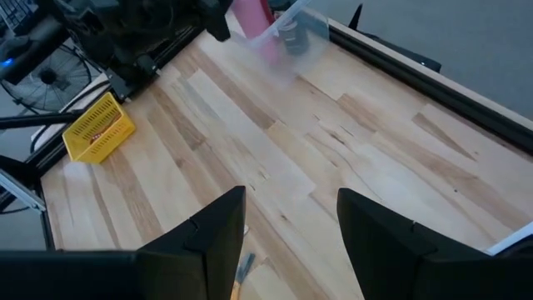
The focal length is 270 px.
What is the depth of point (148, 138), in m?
0.617
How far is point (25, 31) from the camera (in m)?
0.920
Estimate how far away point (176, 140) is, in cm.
58.5
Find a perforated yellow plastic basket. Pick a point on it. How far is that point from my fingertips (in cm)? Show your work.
Where the fingertips would meet: pixel (293, 198), depth ≈ 10.9 cm
Perforated yellow plastic basket: pixel (92, 132), depth ≈ 67.5 cm
Forward = object depth - fingertip depth = 67.5 - 10.9 = 56.6 cm
Right of the fingertips ≈ -45.1 cm
Down from the fingertips ≈ -6.8 cm
Distance = √(forward² + right² + down²) = √(56.6² + (-45.1)² + (-6.8)²) = 72.7 cm
